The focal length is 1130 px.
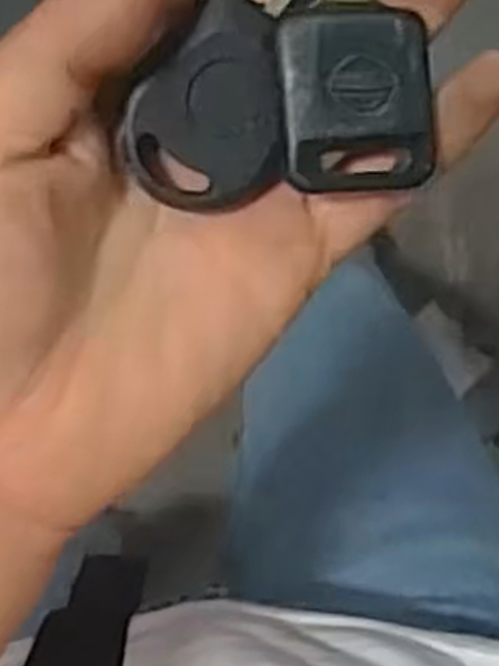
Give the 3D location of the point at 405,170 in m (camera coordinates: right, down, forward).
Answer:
(0.029, -0.030, 0.206)

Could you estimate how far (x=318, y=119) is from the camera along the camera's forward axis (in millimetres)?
198

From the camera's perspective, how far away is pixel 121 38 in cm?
18.9

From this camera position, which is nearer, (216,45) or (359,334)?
(216,45)

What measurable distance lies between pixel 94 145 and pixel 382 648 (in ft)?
0.86

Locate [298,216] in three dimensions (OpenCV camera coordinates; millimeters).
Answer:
(10, -23, 219)

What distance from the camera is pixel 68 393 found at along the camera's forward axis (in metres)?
0.21

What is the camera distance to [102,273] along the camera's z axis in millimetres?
217

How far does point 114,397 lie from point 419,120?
0.08 metres

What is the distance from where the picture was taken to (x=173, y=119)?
0.21 m

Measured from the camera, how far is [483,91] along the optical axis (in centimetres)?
20.9

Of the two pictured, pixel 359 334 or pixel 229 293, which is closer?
pixel 229 293

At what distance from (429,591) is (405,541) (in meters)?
0.03

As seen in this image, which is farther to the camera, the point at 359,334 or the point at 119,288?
the point at 359,334

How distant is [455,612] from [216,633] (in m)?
0.12

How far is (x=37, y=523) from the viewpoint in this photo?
220 millimetres

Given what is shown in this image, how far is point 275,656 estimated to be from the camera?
392 millimetres

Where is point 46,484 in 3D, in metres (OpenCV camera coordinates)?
(-0.037, 0.027, 0.216)

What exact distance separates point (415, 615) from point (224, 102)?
0.33m

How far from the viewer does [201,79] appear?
0.21 m

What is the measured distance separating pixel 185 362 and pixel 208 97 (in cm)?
5.0
